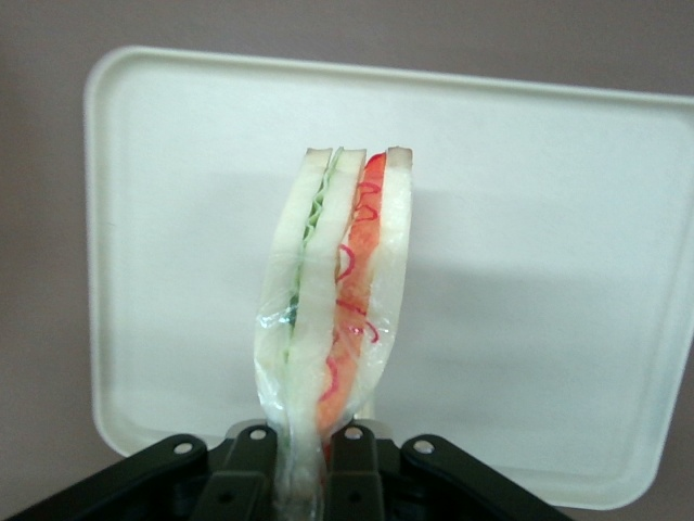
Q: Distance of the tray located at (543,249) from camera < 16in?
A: Yes
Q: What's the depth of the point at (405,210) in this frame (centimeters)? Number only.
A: 15.1
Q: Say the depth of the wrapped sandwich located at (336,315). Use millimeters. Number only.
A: 132
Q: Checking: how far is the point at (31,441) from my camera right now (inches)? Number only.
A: 11.9
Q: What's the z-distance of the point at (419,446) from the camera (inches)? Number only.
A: 4.3
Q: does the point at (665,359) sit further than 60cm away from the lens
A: No
